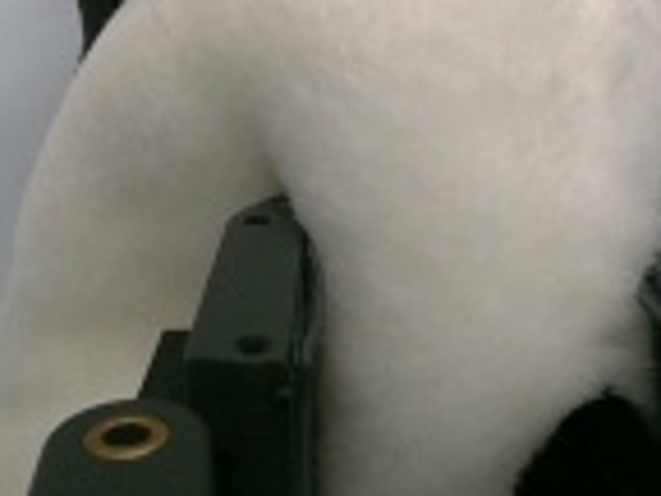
> depth check: the spot at <286, 466> vs the spot at <236, 98>, which is farther
The spot at <236, 98>.
> How far is the spot at <236, 98> to the spot at <401, 208>, in centimeters?
2.4cm.
> The spot at <654, 296> is how far from the camera, in centimeters?
8.8cm.
> Taking depth into account, what's the distance between the spot at <442, 456> and the spot at <599, 2>, in centimeters?
4.5cm.
> Quick one: depth of the spot at <599, 2>, in centimeters?
9.3cm.
> Tell me if the spot at <516, 57> is beyond 7cm from the camera.
Yes.
> From where this photo was taken, how far away is the spot at <442, 456>, in centimeters?
9.0cm.
